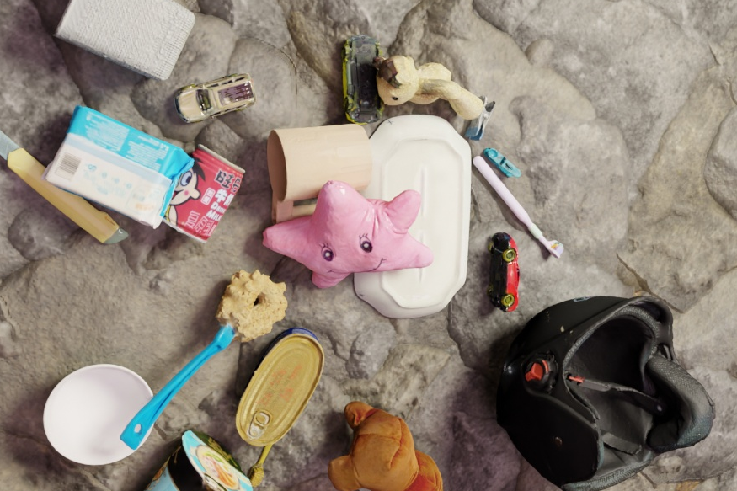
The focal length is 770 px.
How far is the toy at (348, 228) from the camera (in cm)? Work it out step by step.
Edges: (262, 243), (420, 209)
True span ≈ 18.6 cm
Apparent span = √((420 − 262)² + (243 − 209)²) = 162 px
Distance = focal length × true span ÷ apparent span = 770 × 18.6 ÷ 162 = 88.4 cm
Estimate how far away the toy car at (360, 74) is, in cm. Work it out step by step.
Edges: (360, 35), (364, 124)
True span ≈ 10.6 cm
Apparent span = √((364 − 360)² + (124 − 35)²) = 89 px
Distance = focal length × true span ÷ apparent span = 770 × 10.6 ÷ 89 = 91.7 cm
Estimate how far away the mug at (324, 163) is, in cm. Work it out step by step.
Edges: (268, 170), (372, 170)
True span ≈ 12.2 cm
Apparent span = 372 − 268 = 104 px
Distance = focal length × true span ÷ apparent span = 770 × 12.2 ÷ 104 = 90.3 cm
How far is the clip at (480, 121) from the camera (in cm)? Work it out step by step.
Edges: (487, 98), (469, 139)
True span ≈ 5.7 cm
Apparent span = √((487 − 469)² + (139 − 98)²) = 45 px
Distance = focal length × true span ÷ apparent span = 770 × 5.7 ÷ 45 = 97.5 cm
